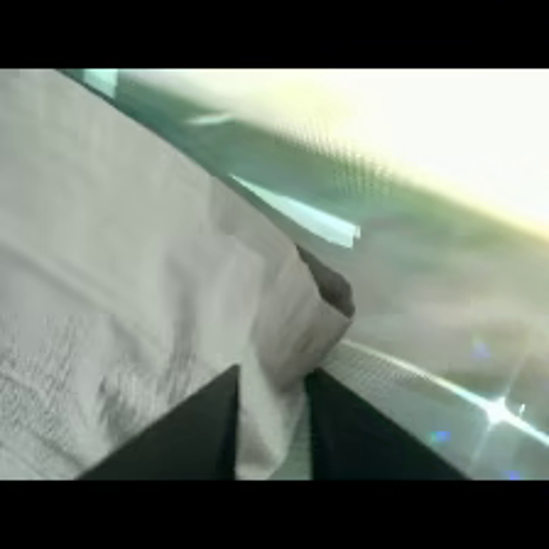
How far does the point at (209, 167) lie from the point of view of this shot, in cm? Just the number.
18.2
How far does the point at (408, 268) lie from the point of view of this shot, in cm? Just the number.
16.0
How far does the point at (427, 109) lie from the point of view of this shot, in cm? Just the number.
14.4
How far does the point at (172, 172) lie from the point of view of this shot, in cm? Just the number.
18.6
How far does the point at (121, 322) lie from the point of view of this shot, in cm? Just the number.
20.8
How far does the point at (234, 197) lie from the point of view of this shot, in cm? Just the number.
17.8
Report the depth value at the point at (386, 106). Measure in cm. Just the number.
14.9
Measure the straight-line distance from the point at (427, 109) to the point at (209, 167). Measure in cm. Just the number.
6.8
